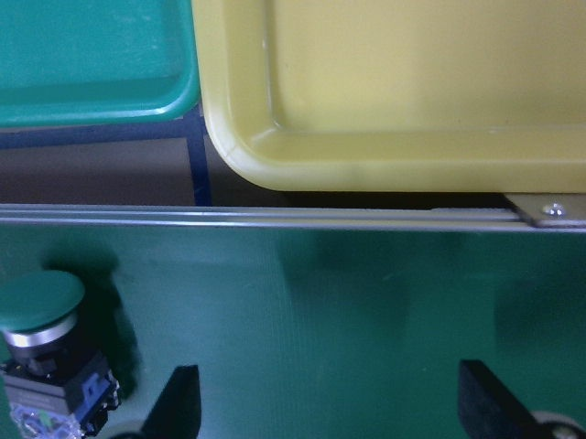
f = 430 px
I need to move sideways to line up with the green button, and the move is 12.4 cm left.
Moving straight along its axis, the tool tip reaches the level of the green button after 2.6 cm.
